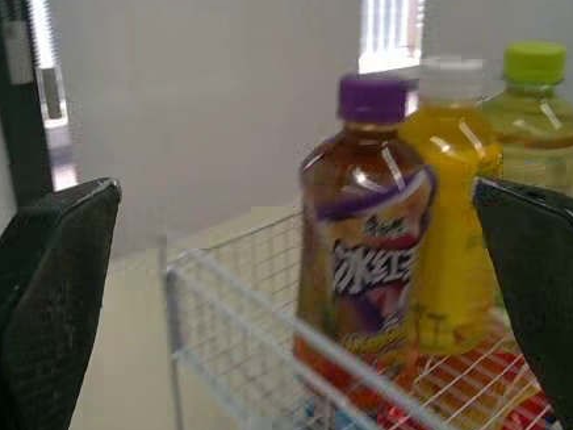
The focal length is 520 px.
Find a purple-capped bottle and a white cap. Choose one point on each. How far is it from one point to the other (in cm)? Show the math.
Purple-capped bottle: pixel (366, 183), depth: about 20.7 cm
White cap: pixel (448, 76), depth: about 24.4 cm
Offset across the image: about 6.7 cm
Depth offset = 24.4 - 20.7 = 3.7 cm
Straight-line distance = sqrt(offset across the image^2 + depth offset^2) = sqrt(6.7^2 + 3.7^2) = 7.7 cm
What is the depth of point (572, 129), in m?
0.259
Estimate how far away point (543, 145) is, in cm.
25.7
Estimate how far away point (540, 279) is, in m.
0.078
